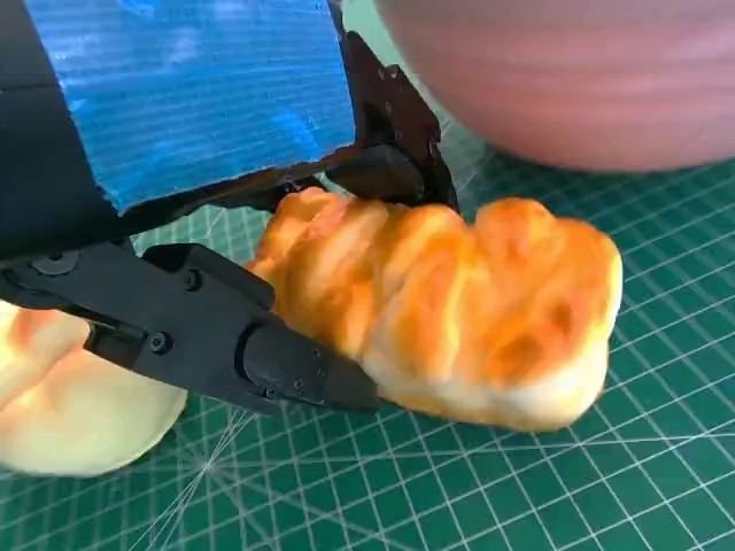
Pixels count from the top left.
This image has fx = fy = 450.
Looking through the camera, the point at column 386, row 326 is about 124mm away.
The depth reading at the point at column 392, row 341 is 123mm.
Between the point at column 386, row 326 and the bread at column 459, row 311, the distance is 20mm.
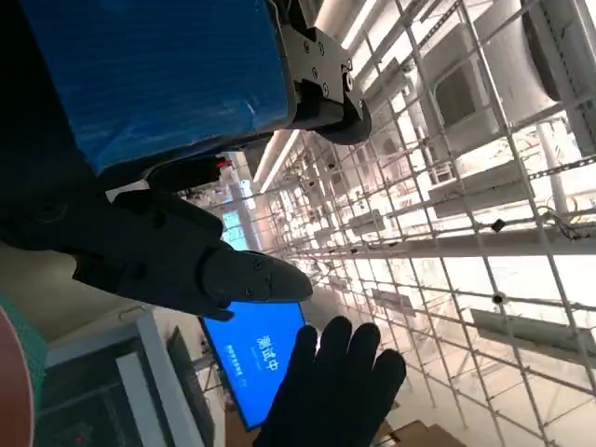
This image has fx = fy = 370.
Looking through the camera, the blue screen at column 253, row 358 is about 1262mm away.
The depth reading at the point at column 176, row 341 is 1180mm.
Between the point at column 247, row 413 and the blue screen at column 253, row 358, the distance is 193mm.
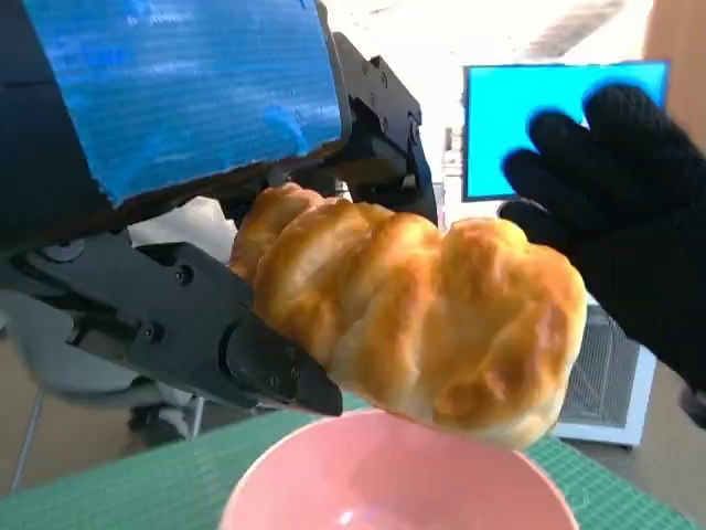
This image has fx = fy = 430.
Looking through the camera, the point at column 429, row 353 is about 107mm away.
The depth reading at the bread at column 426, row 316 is 107mm.
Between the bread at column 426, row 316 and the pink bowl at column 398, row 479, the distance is 255mm.
